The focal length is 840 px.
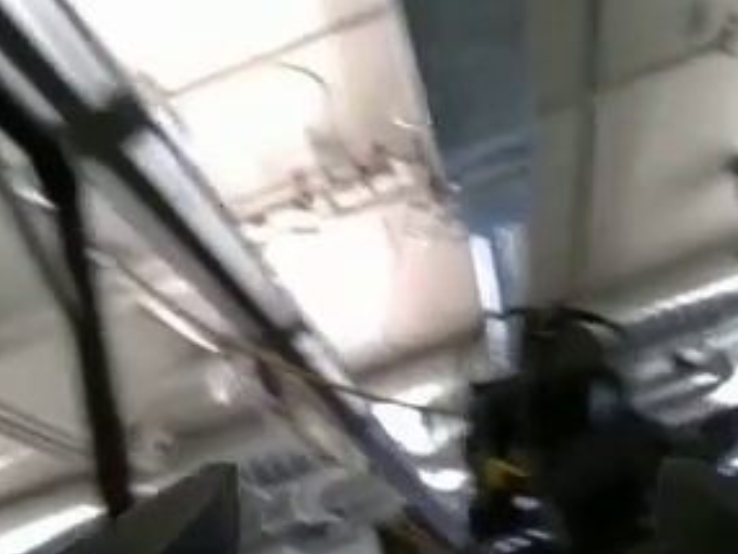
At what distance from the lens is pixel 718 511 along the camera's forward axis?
88 mm

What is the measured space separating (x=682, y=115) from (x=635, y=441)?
3.256 meters

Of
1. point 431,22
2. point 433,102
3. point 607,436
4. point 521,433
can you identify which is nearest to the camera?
point 607,436

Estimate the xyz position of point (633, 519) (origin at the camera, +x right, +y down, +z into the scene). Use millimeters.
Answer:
(164, 150, 509)

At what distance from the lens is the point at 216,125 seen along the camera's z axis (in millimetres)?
2587

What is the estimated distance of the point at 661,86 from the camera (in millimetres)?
3257

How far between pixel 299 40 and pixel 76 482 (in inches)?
132.45

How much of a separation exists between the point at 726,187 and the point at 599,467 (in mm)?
3970

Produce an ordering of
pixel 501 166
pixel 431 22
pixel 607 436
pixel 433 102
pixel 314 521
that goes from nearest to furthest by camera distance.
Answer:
pixel 607 436
pixel 431 22
pixel 433 102
pixel 501 166
pixel 314 521

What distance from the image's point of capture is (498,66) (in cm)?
245.2

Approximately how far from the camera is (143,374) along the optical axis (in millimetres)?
4309

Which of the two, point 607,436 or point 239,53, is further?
point 239,53

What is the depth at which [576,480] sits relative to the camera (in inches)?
19.24

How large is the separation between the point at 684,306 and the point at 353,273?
2.018 meters

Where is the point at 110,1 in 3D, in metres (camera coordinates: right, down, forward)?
(-0.617, -0.654, 2.070)

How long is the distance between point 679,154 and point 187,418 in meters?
2.977

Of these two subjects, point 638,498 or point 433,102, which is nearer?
point 638,498

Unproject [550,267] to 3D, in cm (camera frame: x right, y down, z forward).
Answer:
(92.9, -4.0, 432.2)

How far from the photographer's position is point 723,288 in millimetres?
4536

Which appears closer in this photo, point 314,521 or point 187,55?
point 187,55

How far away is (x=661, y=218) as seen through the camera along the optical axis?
4196 mm

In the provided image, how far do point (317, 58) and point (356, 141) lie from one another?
0.463m

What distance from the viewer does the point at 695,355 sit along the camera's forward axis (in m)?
5.037
